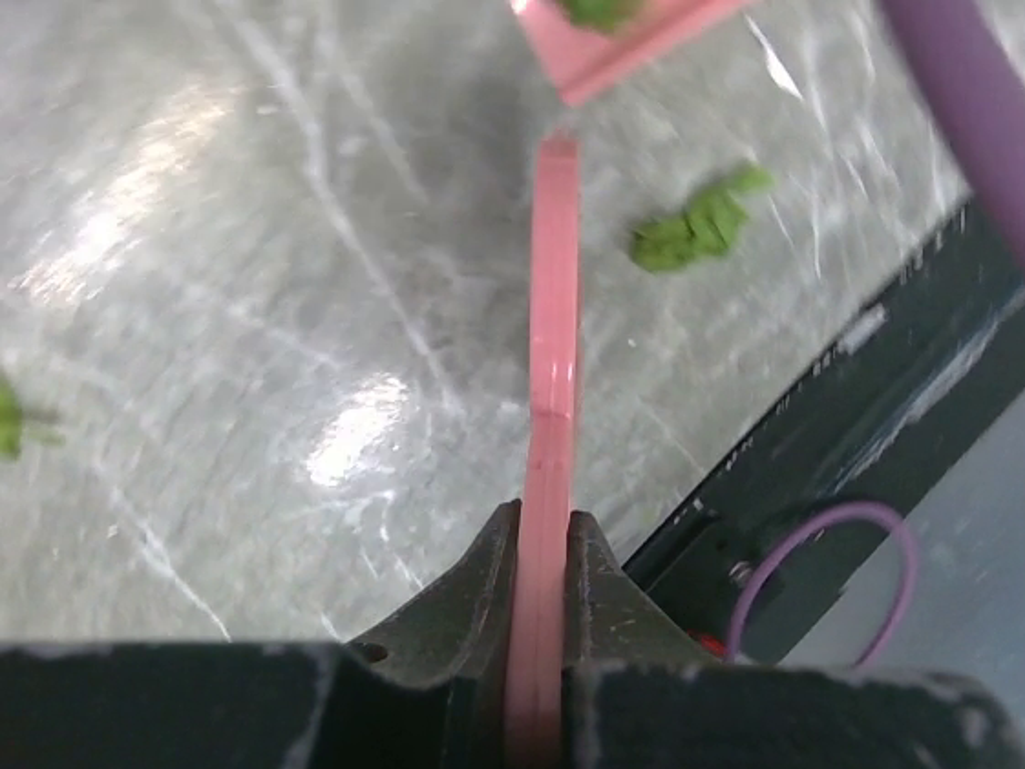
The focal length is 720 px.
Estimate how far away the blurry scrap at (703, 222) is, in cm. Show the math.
True span ≈ 2.8 cm
Opposite edges: (689, 198), (723, 254)
Apparent span = √((723 - 689)² + (254 - 198)²) = 66 px
Distance = focal length × true span / apparent span = 720 × 2.8 / 66 = 30.5 cm
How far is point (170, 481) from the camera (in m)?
0.277
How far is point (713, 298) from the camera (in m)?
0.324
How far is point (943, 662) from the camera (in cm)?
47.2
